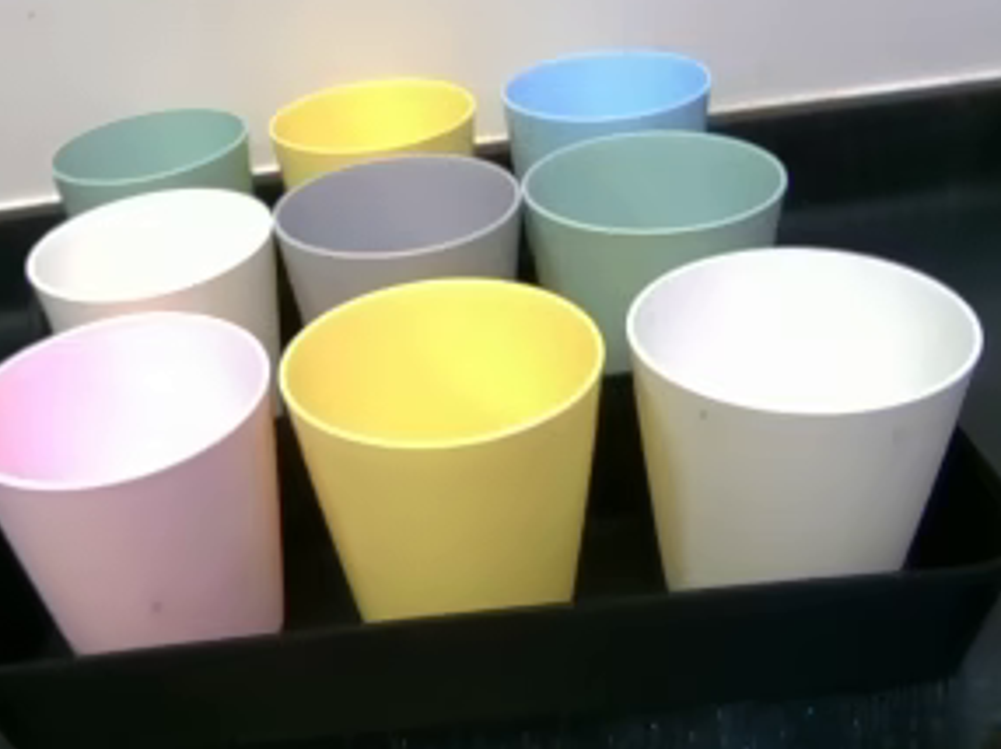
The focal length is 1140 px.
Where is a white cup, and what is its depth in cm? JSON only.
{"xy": [803, 344], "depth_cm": 28.5}
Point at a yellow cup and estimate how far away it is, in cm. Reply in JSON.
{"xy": [439, 376], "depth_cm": 29.7}
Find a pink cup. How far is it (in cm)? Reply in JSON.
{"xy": [113, 428], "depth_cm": 30.1}
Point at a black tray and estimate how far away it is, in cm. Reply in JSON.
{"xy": [642, 649], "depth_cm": 26.6}
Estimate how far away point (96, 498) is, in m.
0.242
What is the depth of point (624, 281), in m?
0.315
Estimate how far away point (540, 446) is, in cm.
24.4
